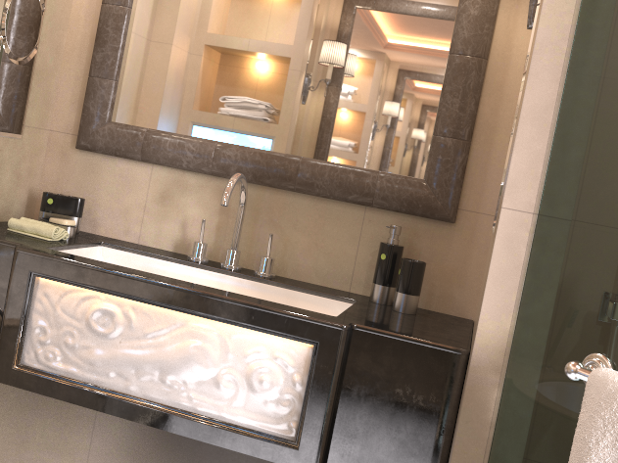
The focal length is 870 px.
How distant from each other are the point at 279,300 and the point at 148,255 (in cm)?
39

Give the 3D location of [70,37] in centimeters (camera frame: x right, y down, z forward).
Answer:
(-73, -59, 257)

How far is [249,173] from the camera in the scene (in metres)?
2.43

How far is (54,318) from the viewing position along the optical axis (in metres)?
2.05

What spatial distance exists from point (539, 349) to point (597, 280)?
19.9 inches

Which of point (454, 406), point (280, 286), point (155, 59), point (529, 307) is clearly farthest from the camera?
point (529, 307)

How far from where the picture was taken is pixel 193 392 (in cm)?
198

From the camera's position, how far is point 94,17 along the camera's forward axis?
2.55 meters

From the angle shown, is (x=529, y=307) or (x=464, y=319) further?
(x=529, y=307)

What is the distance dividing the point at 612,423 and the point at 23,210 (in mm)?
1810

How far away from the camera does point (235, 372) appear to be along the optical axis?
1961 mm

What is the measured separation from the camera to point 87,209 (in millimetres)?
2576

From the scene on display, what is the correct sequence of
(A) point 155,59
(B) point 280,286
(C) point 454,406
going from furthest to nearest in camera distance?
(A) point 155,59 > (B) point 280,286 > (C) point 454,406

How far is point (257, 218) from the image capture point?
247 cm

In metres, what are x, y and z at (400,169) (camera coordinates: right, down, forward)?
(0.24, -0.17, 2.37)

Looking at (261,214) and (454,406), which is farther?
(261,214)

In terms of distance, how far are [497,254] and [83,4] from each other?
1568 millimetres

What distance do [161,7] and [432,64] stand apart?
0.80 metres

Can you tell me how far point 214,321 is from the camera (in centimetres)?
196

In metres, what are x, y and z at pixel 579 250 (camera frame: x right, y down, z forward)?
(1.16, 0.08, 3.86)

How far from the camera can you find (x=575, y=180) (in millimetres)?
3690

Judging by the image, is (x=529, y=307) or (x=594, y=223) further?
(x=594, y=223)

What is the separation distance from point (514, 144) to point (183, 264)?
3.56 feet
